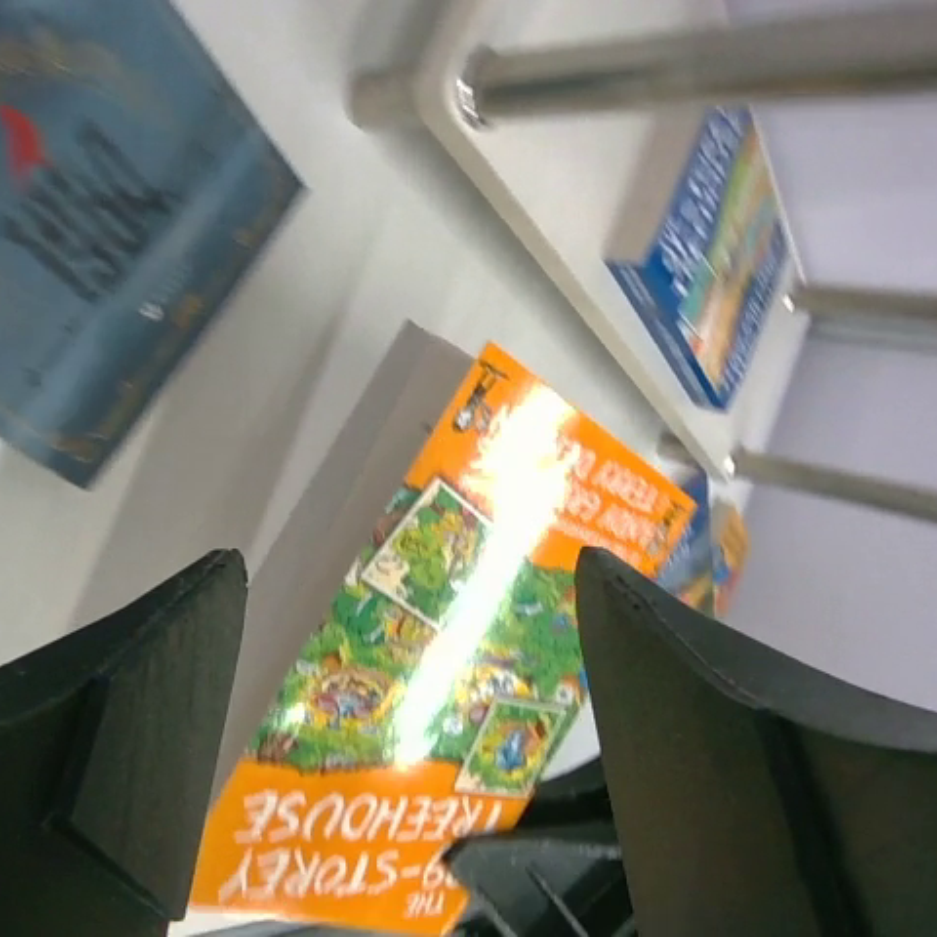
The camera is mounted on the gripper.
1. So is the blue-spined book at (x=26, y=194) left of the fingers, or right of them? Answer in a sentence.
With the gripper as reference, the blue-spined book at (x=26, y=194) sits to the left.
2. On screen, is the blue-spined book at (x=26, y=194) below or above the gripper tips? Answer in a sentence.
The blue-spined book at (x=26, y=194) appears above the gripper tips in the camera image.
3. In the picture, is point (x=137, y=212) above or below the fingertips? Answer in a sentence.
Point (x=137, y=212) appears above the fingertips in the picture.
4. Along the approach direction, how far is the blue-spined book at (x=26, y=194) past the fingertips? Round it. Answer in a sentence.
Projected onto the approach axis, the distance from the fingertips to the blue-spined book at (x=26, y=194) comes to 0.13 m.
